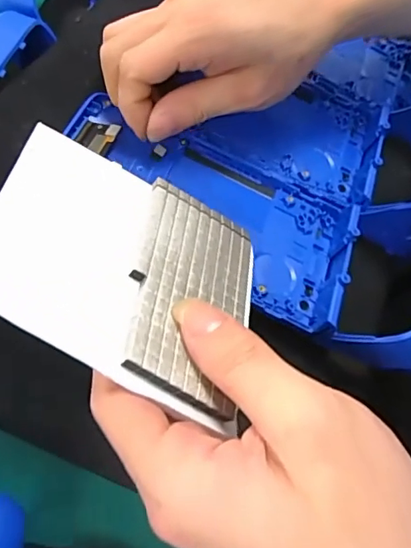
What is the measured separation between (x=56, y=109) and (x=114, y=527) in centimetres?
21.6

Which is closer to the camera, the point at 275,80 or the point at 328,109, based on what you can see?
the point at 275,80

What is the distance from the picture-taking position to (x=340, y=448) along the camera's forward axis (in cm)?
17.0

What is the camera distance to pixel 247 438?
0.18 m

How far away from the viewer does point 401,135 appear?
1.141 ft

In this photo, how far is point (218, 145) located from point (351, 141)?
0.09 m

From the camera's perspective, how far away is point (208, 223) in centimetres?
23.9

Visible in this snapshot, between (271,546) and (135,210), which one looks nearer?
(271,546)

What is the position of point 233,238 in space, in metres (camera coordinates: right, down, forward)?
(0.012, -0.019, 0.246)

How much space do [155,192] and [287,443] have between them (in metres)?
0.11

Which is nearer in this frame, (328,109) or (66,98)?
(66,98)

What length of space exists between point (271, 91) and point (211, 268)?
10.6 cm

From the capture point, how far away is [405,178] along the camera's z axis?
35.1 cm

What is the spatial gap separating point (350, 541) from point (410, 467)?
0.108 feet

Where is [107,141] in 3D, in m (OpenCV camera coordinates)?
(-0.054, -0.074, 0.268)

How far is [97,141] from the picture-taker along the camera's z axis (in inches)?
10.61

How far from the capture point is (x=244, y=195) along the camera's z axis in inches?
11.66

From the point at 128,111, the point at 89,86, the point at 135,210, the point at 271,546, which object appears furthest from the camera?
the point at 89,86

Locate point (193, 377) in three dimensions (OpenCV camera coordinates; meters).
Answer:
(-0.006, 0.036, 0.198)

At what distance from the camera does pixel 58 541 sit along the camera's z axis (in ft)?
0.83

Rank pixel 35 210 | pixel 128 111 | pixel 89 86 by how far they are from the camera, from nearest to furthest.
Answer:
pixel 35 210 < pixel 128 111 < pixel 89 86

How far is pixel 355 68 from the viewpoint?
0.36 m

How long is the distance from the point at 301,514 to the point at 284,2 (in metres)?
0.23
